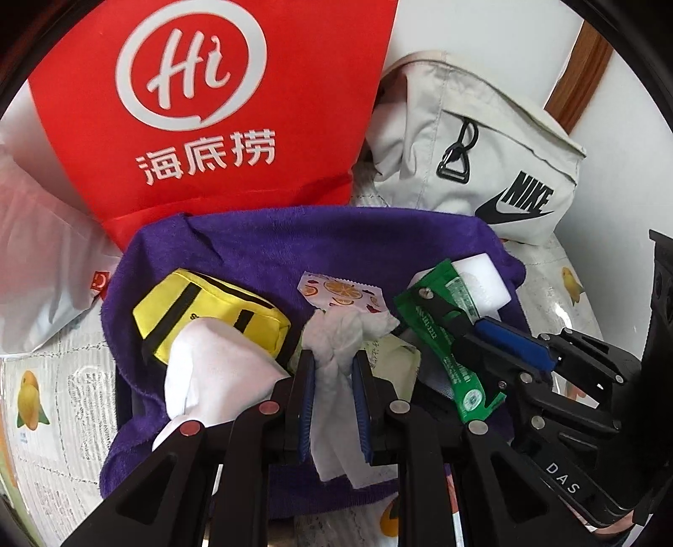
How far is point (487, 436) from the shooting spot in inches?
2.35

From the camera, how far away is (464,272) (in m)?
0.186

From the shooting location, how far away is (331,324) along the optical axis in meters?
0.115

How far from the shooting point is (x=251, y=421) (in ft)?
0.232

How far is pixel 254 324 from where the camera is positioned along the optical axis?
6.32 inches

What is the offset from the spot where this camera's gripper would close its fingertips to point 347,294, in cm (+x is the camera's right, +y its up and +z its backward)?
(1.1, 3.3, -4.9)

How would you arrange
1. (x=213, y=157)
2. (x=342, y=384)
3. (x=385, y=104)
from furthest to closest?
(x=385, y=104) → (x=213, y=157) → (x=342, y=384)

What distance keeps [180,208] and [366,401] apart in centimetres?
18.6

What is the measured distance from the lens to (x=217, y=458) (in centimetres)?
6.3

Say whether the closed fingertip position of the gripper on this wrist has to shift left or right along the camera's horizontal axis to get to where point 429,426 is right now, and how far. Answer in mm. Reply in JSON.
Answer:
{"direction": "right", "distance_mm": 31}

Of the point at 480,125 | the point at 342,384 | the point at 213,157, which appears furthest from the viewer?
the point at 480,125

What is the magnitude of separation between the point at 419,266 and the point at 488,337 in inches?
4.19

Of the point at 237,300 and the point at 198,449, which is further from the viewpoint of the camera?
the point at 237,300

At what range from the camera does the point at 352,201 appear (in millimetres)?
264

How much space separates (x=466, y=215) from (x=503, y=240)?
0.105m

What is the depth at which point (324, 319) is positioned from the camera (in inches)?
4.84

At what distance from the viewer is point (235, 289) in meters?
0.178

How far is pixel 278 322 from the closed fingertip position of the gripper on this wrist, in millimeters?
50

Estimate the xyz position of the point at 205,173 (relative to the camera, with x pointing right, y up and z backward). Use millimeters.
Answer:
(-87, 82, -148)

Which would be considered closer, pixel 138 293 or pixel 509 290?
pixel 138 293

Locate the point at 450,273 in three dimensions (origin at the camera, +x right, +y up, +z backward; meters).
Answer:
(0.085, 0.014, -0.173)

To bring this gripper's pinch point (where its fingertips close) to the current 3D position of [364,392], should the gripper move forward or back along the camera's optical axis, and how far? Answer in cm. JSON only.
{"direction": "back", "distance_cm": 4.3}

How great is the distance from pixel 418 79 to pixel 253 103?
15.1 cm

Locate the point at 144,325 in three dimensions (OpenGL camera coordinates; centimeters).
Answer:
(-12.5, -2.2, -13.8)

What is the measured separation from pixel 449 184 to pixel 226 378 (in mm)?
233

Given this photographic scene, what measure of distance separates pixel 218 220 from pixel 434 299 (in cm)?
16.7

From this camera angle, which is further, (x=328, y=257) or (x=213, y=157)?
(x=328, y=257)
